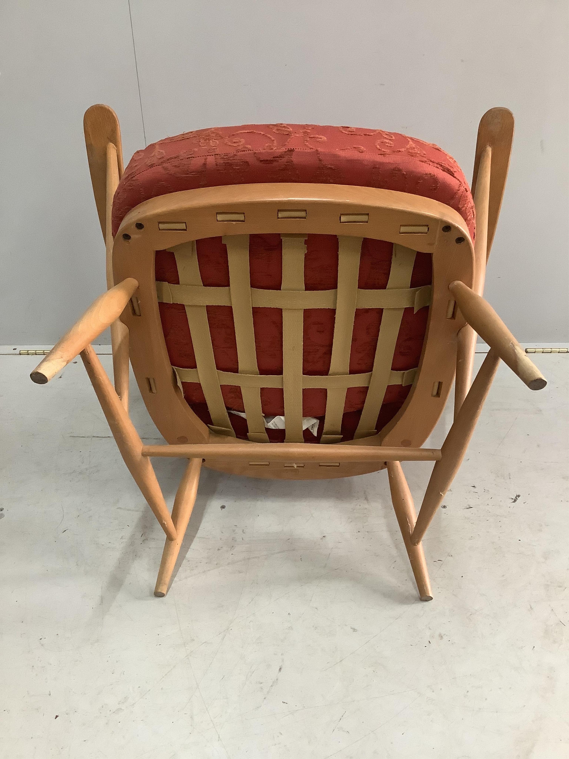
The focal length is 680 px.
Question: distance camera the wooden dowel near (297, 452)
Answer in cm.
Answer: Somewhere near 109.8 cm.

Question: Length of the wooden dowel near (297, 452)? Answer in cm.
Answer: My estimate is 48.1 cm.

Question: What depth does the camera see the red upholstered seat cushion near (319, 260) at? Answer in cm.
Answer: That's 93.5 cm.

